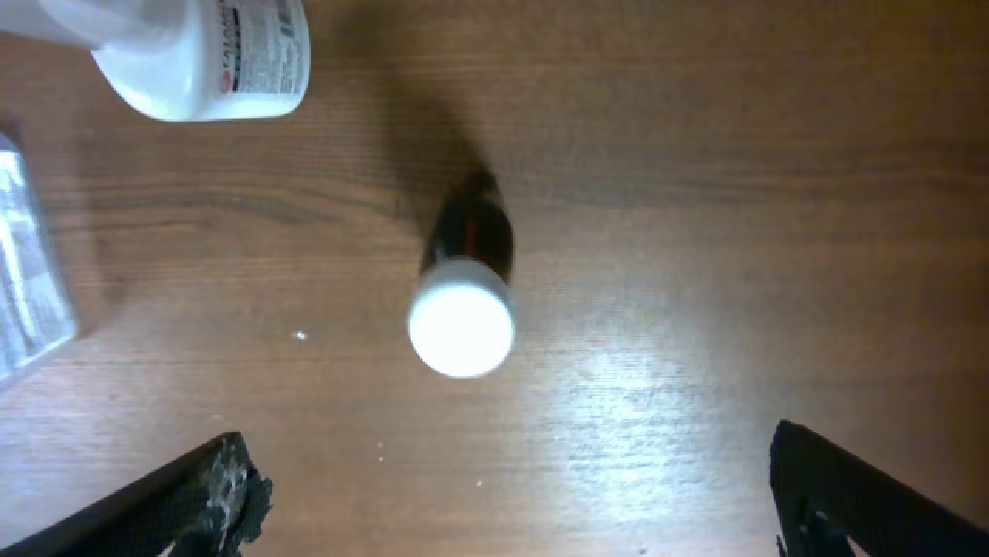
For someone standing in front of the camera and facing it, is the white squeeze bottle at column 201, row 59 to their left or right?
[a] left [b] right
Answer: [b] right
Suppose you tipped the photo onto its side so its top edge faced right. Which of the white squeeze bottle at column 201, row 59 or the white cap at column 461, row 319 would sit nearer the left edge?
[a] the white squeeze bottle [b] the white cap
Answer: [b] the white cap
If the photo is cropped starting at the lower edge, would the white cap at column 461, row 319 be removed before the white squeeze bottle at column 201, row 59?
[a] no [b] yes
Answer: [b] yes
